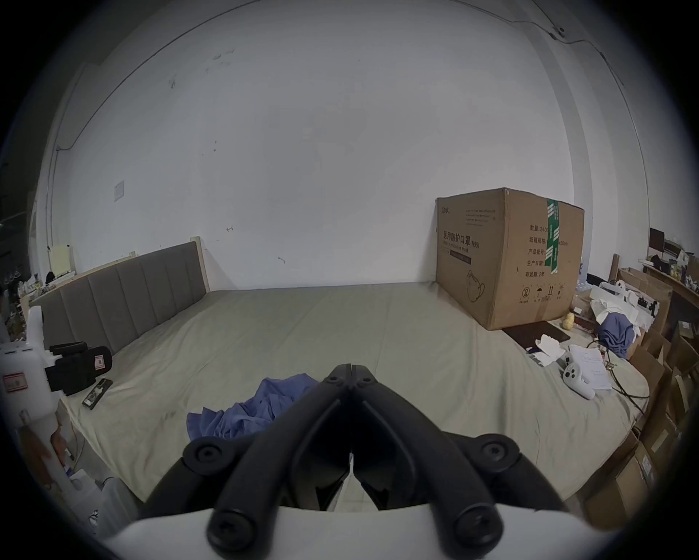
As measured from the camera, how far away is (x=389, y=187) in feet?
3.481

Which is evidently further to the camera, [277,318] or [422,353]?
[277,318]

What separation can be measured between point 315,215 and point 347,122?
1.892ft

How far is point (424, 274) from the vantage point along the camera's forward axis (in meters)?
1.205

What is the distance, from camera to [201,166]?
1006mm

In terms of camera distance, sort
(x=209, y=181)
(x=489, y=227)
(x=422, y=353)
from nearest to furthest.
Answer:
(x=422, y=353) < (x=489, y=227) < (x=209, y=181)

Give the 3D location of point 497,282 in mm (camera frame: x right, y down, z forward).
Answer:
(500, 8, 585)

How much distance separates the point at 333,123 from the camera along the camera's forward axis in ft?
3.115

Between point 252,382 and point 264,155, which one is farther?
point 264,155

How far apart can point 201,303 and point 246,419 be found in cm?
97.8

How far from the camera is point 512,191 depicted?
0.486 meters

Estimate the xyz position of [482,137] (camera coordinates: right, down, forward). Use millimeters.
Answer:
(828, -888, 909)

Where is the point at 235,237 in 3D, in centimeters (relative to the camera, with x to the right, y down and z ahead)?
(-71.1, -26.6, 115.5)

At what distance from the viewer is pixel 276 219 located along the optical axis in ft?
3.690

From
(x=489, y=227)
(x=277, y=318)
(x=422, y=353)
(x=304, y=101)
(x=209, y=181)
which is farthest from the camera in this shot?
(x=209, y=181)

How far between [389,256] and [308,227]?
496 mm

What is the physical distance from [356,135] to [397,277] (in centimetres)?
86.0

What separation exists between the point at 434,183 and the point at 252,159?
1081 mm

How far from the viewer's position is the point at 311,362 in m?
0.542

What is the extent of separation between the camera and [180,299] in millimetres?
933

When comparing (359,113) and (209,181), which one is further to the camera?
(209,181)

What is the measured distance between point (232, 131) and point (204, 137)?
0.234 metres

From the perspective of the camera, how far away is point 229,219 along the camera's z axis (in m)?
1.121
